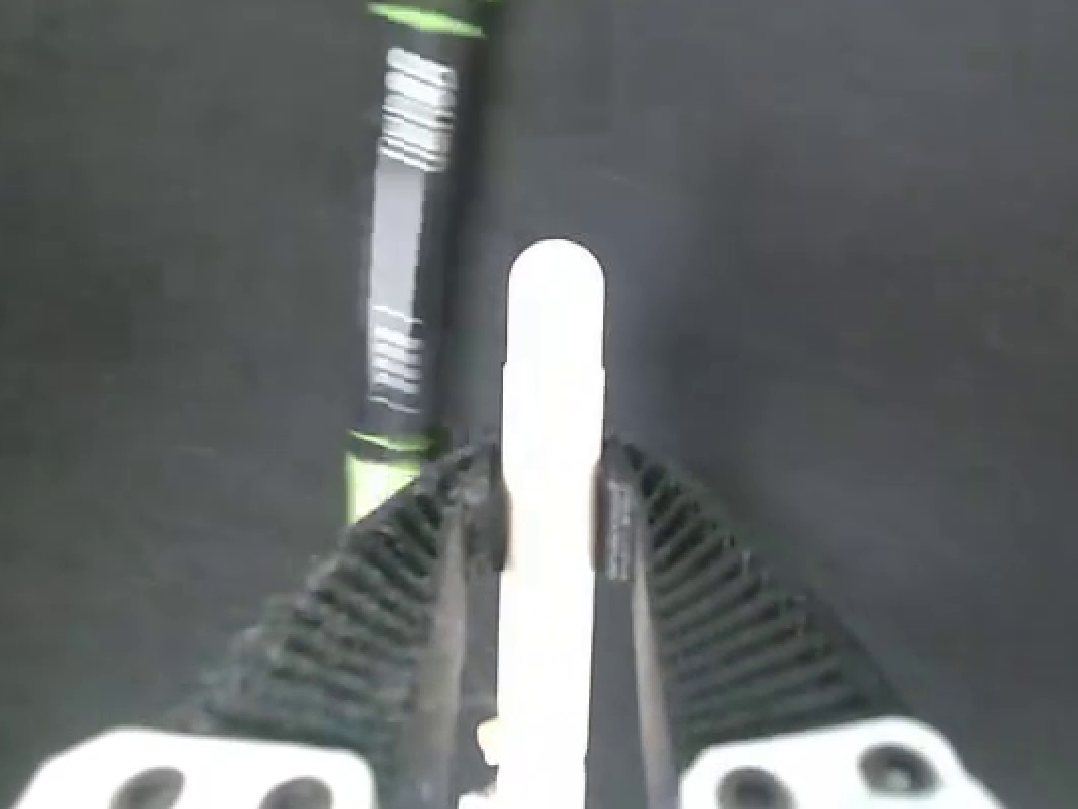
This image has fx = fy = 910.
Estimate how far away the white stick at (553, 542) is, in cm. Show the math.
Real size: about 1.2 cm
Edge pixels: (507, 542), (594, 543)
Apparent size = sqrt((594 - 507)^2 + (543 - 542)^2) = 87 px
Distance = focal length * real size / apparent size = 910 * 1.2 / 87 = 12.6 cm
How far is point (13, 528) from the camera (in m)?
0.167
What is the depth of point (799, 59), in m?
0.142
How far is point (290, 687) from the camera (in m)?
0.086
